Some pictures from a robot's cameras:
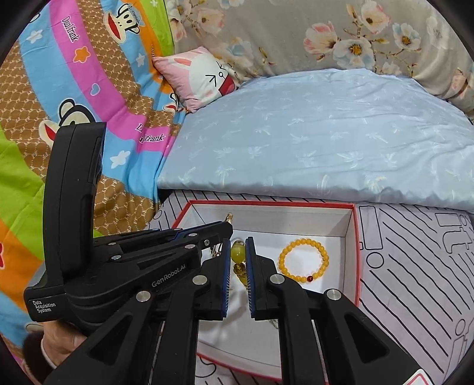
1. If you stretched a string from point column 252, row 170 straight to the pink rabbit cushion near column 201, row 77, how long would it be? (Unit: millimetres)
659 mm
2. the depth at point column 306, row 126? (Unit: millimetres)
382 mm
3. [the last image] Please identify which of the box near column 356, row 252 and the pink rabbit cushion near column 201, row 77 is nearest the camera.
the box
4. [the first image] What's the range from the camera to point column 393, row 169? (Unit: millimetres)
218 mm
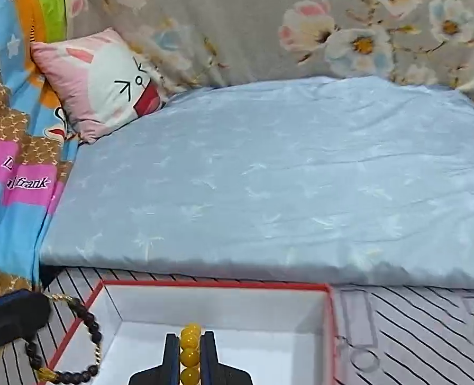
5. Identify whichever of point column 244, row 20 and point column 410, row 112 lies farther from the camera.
point column 244, row 20
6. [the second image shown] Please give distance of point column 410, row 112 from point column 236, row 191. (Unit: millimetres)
584 mm
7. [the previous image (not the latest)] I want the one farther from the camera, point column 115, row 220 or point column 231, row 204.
point column 115, row 220
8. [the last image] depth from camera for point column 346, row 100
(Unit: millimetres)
873 mm
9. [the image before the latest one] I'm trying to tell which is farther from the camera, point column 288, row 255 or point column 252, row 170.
point column 252, row 170
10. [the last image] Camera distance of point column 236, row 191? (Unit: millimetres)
491 mm
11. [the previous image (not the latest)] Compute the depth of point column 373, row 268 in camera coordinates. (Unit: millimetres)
170 mm
